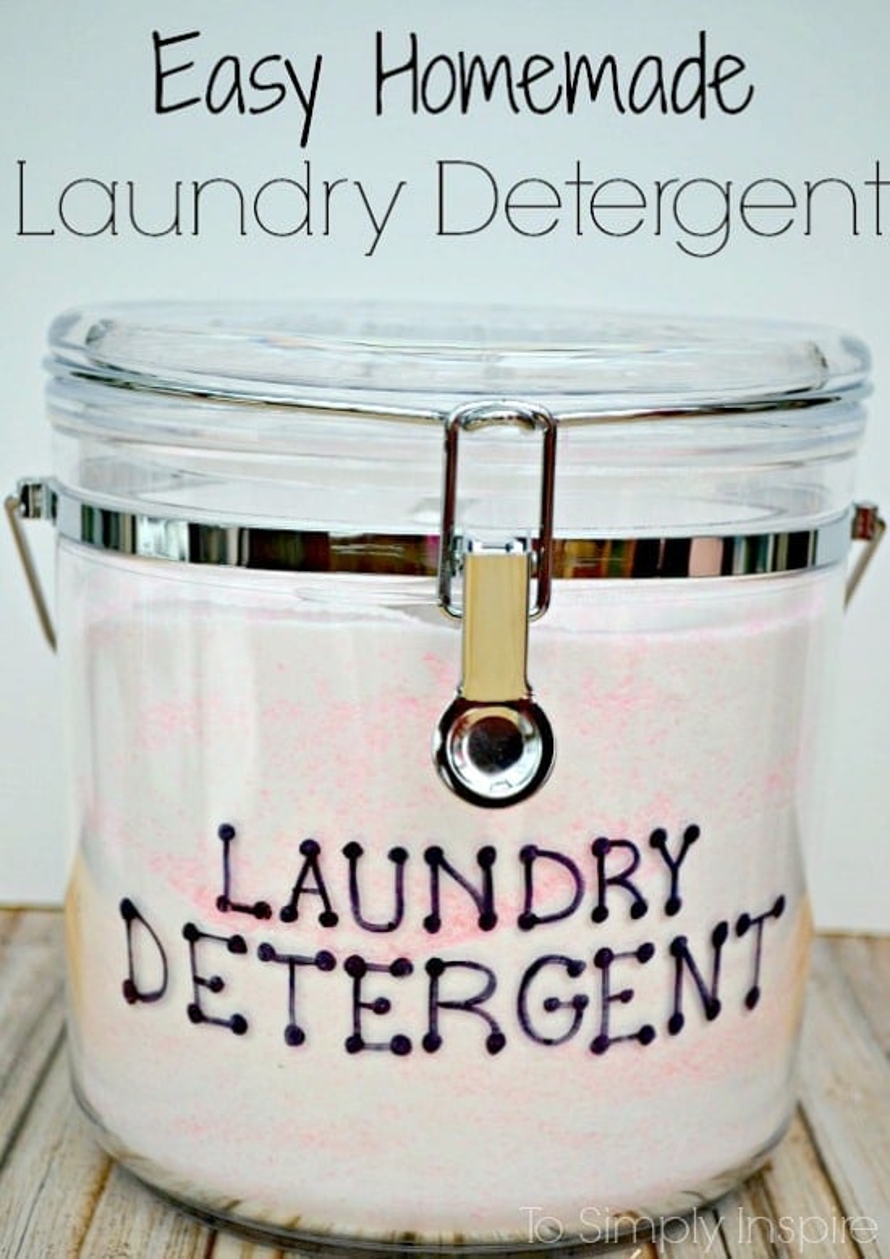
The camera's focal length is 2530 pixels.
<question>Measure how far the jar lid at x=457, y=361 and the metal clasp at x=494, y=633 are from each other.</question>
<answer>6.3 cm</answer>
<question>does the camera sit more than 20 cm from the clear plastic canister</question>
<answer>yep</answer>
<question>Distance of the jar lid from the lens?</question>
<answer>53.1 cm</answer>
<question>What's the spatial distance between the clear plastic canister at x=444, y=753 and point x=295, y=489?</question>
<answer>6.5 cm</answer>
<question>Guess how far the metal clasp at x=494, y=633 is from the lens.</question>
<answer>50.5 cm</answer>
